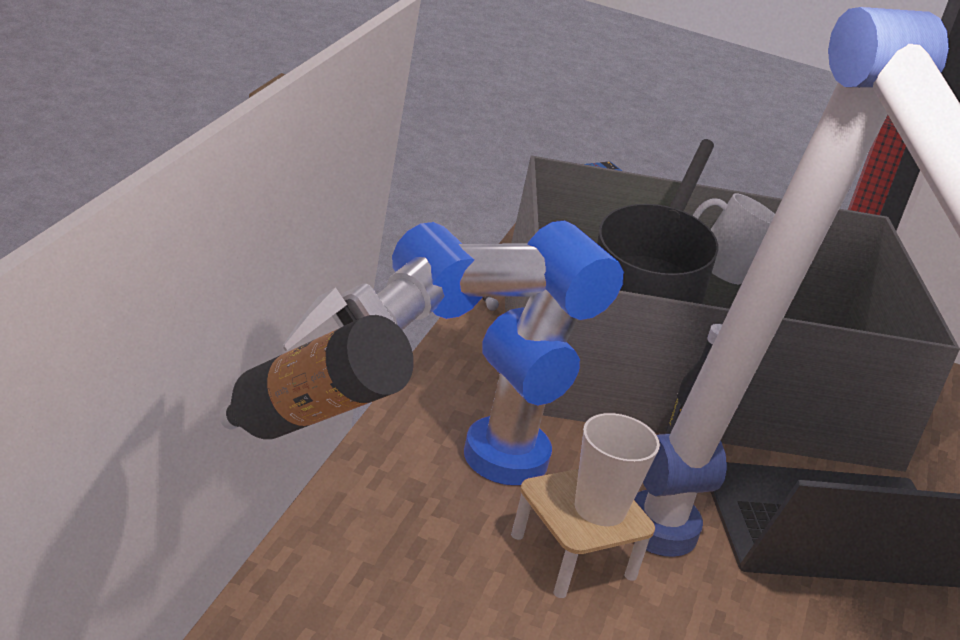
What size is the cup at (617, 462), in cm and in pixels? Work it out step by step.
Physical span ≈ 13.3 cm
Endpoints: (610, 525), (623, 415)
Span in pixels = √((623 - 610)² + (525 - 415)²) = 111 px
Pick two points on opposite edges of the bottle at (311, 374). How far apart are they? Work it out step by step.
Physical span ≈ 8.5 cm
Endpoints: (301, 346), (328, 418)
Span in pixels = √((328 - 301)² + (418 - 346)²) = 77 px
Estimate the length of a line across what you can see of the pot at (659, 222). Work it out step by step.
Physical span ≈ 14.7 cm
Endpoints: (600, 225), (701, 221)
Span in pixels = √((701 - 600)² + (225 - 221)²) = 101 px
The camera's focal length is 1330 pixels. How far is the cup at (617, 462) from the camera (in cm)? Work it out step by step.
Depth = focal length × physical span / span in pixels = 1330 × 13.3 / 111 = 159.4 cm
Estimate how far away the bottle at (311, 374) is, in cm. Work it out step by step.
Depth = focal length × physical span / span in pixels = 1330 × 8.5 / 77 = 146.8 cm
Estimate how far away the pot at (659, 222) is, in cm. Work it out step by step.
Depth = focal length × physical span / span in pixels = 1330 × 14.7 / 101 = 193.6 cm
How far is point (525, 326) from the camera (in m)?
1.692
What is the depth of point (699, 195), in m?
2.173
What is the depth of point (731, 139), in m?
5.356
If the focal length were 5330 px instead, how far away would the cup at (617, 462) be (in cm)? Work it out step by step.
Depth = focal length × physical span / span in pixels = 5330 × 13.3 / 111 = 638.6 cm
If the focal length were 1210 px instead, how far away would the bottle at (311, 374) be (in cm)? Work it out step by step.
Depth = focal length × physical span / span in pixels = 1210 × 8.5 / 77 = 133.6 cm
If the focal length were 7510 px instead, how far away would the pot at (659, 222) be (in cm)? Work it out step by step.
Depth = focal length × physical span / span in pixels = 7510 × 14.7 / 101 = 1093.0 cm
